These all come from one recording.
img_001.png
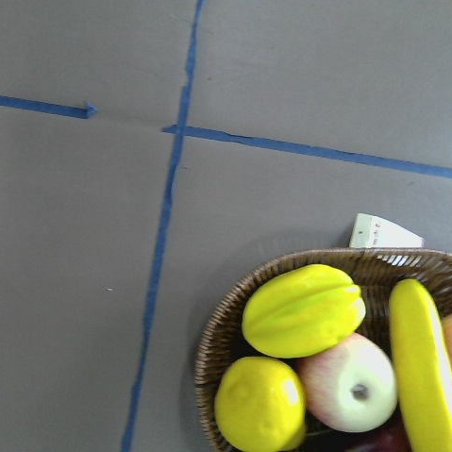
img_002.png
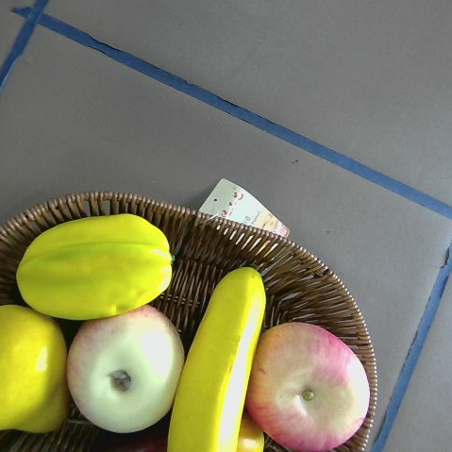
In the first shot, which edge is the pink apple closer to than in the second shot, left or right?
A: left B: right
B
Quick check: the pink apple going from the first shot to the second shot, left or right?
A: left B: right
A
